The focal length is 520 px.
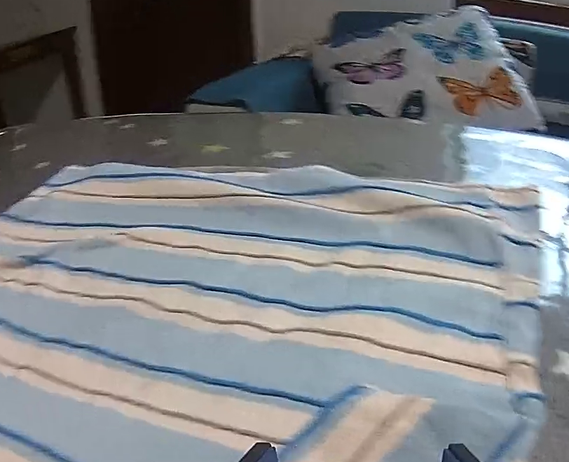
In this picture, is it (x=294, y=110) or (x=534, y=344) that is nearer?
(x=534, y=344)

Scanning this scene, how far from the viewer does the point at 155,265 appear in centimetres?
31.2

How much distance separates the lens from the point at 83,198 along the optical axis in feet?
1.360

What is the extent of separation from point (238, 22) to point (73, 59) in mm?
953

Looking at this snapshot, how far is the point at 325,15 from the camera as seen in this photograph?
6.473ft

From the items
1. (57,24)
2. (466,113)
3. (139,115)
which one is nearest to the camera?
(139,115)

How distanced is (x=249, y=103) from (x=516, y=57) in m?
0.911

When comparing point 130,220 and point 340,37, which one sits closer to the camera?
point 130,220

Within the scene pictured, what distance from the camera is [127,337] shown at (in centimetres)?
25.0

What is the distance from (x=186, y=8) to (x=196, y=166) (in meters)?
2.174

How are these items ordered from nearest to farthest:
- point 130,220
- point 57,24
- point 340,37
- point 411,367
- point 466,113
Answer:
point 411,367 < point 130,220 < point 466,113 < point 340,37 < point 57,24

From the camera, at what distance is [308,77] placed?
163.4 centimetres

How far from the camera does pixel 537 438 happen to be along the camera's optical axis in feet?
0.562

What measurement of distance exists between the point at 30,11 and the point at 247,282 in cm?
286.9

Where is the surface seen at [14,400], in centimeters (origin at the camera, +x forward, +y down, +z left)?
(21.2, 7.2, 13.0)

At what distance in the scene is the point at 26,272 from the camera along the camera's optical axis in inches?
12.57

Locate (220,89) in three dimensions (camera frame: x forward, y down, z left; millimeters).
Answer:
(1422, -400, 185)

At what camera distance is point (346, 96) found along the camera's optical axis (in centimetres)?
150.6

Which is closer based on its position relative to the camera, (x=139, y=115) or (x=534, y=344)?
(x=534, y=344)

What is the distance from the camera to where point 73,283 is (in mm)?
304

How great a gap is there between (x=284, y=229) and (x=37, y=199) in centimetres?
23.7

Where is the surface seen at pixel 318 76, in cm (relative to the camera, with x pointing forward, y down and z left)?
(162.7, -50.0, -9.6)

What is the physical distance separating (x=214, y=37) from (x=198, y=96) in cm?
108.6
